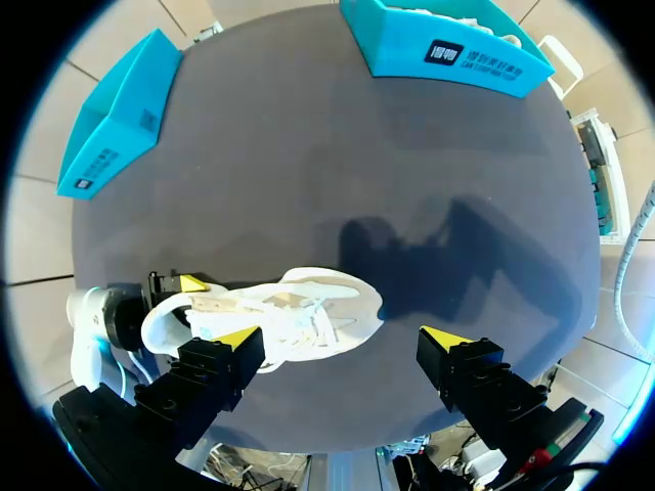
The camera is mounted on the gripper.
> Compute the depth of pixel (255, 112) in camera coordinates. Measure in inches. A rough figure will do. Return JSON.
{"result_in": 10}
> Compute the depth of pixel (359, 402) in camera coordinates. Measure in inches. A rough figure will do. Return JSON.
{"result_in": 11}
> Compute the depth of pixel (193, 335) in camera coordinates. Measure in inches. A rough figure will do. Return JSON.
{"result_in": 7}
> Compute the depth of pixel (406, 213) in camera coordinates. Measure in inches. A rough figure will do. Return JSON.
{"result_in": 10}
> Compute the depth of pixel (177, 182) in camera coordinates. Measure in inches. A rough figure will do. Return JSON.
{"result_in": 10}
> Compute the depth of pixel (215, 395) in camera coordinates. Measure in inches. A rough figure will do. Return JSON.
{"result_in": 2}
